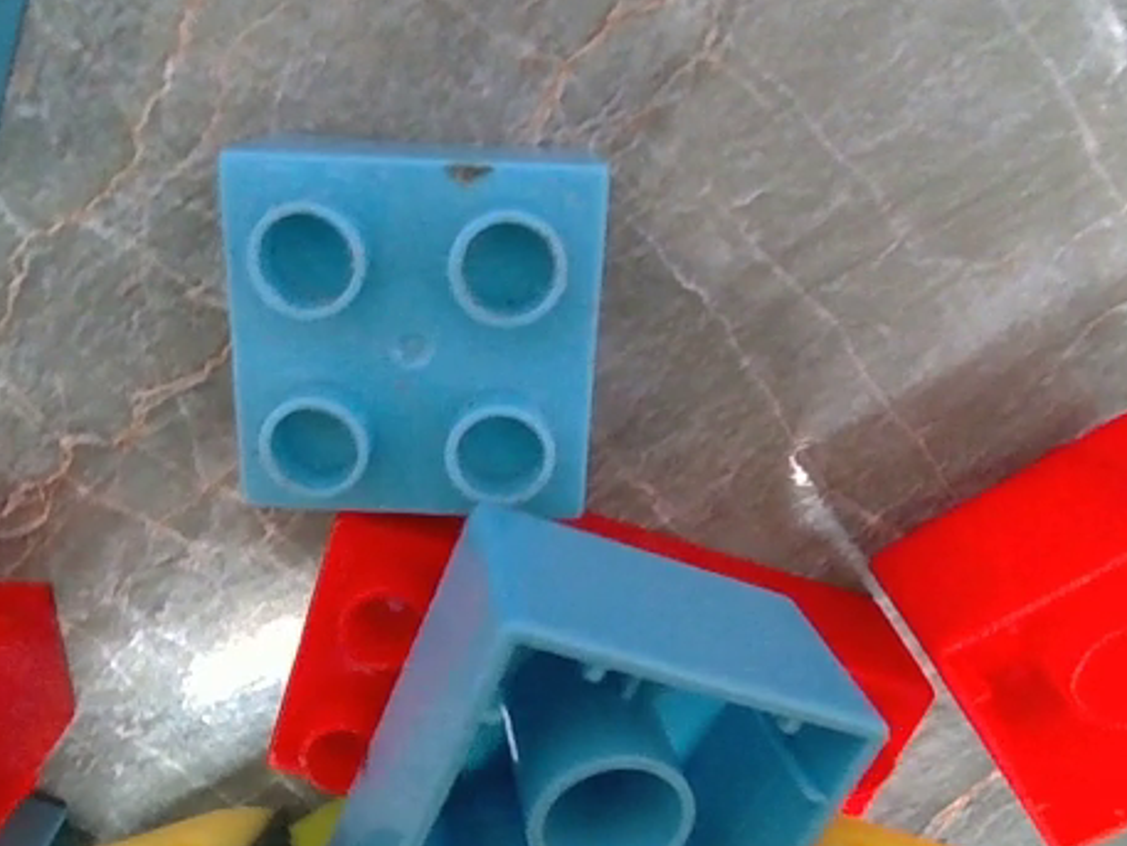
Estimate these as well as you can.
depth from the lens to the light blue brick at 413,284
8.1 centimeters.

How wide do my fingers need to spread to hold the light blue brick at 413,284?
3.1 centimeters.

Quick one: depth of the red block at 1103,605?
9.2 centimeters.

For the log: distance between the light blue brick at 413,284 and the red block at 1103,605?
7.2 centimeters.

